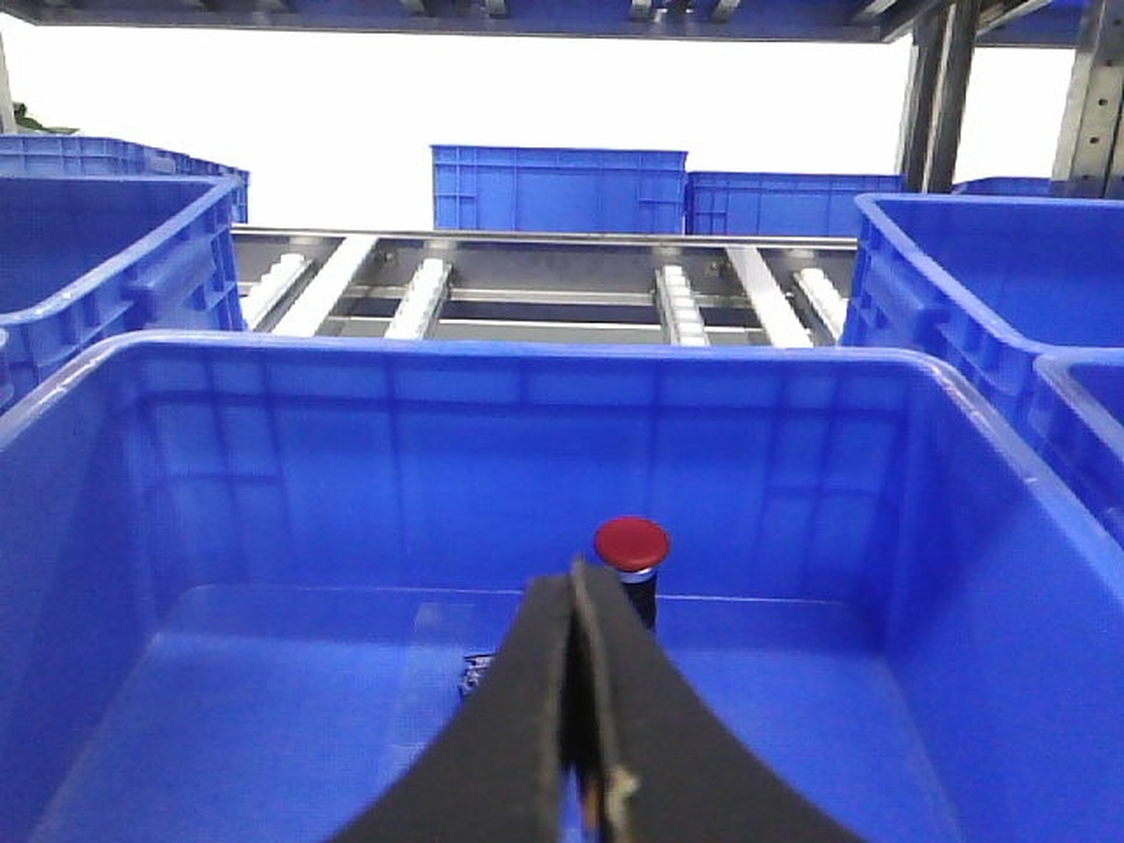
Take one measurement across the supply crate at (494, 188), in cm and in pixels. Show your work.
True size ≈ 40.9 cm
Opposite edges: (435, 187), (683, 193)
Size in the image = √((683 − 435)² + (193 − 187)²) = 248 px
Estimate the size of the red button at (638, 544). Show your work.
True size ≈ 3.7 cm
Opposite edges: (596, 544), (670, 544)
Size in the image = 670 − 596 = 74 px
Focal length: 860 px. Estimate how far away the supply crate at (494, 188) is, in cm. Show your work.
Distance = focal length × true size ÷ size in the image = 860 × 40.9 ÷ 248 = 141.8 cm
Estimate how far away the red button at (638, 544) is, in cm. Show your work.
Distance = focal length × true size ÷ size in the image = 860 × 3.7 ÷ 74 = 43.0 cm
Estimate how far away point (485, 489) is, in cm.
47.6
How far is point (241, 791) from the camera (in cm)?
39.4
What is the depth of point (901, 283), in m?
0.61
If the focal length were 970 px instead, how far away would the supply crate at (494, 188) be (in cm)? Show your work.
Distance = focal length × true size ÷ size in the image = 970 × 40.9 ÷ 248 = 160.0 cm
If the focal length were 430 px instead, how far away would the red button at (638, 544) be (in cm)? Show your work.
Distance = focal length × true size ÷ size in the image = 430 × 3.7 ÷ 74 = 21.5 cm
